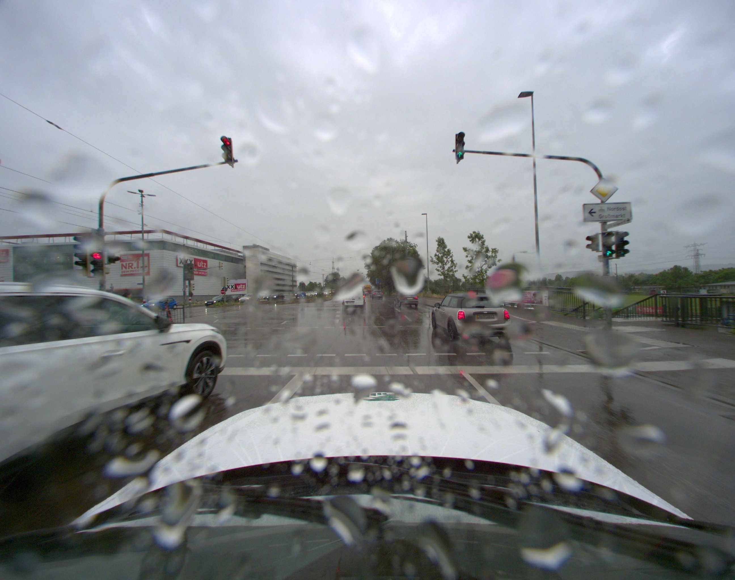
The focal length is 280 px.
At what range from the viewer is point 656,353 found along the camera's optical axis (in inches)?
235

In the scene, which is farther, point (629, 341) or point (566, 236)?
point (566, 236)

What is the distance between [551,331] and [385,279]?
63.1 meters

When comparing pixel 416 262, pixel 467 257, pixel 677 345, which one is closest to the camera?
pixel 677 345

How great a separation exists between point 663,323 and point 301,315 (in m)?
31.7

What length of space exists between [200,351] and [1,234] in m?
7.05

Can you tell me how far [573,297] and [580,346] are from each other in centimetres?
702

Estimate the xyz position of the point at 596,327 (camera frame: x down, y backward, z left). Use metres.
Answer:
(1.31, -9.35, -7.61)

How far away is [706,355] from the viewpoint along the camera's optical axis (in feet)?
18.3

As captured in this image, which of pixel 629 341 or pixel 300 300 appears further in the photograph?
pixel 300 300

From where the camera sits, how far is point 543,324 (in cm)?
1084

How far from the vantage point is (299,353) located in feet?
22.0

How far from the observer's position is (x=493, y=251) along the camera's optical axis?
25798mm

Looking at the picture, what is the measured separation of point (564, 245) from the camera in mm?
9583

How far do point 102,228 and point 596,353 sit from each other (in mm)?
15170

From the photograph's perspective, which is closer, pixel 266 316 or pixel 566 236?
pixel 566 236

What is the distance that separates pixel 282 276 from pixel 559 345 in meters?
31.8

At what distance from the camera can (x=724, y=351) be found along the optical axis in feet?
18.7

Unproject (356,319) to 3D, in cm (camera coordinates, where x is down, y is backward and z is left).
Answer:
(217, -1981, 116)

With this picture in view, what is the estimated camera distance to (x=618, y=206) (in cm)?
892

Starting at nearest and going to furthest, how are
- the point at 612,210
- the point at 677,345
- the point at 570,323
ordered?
1. the point at 677,345
2. the point at 612,210
3. the point at 570,323

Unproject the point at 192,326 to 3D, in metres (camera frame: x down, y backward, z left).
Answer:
(0.54, -3.90, 2.55)

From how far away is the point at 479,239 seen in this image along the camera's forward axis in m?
25.7
